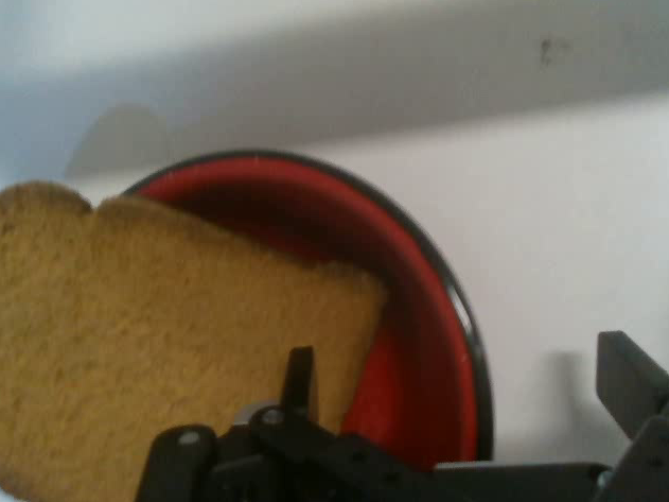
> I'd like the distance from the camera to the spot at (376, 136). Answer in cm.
24
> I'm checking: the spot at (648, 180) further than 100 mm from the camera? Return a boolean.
true
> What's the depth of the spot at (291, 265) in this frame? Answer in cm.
19
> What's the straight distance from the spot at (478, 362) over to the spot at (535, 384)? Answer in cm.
5
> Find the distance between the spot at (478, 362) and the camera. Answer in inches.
7
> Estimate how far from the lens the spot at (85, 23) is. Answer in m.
0.28
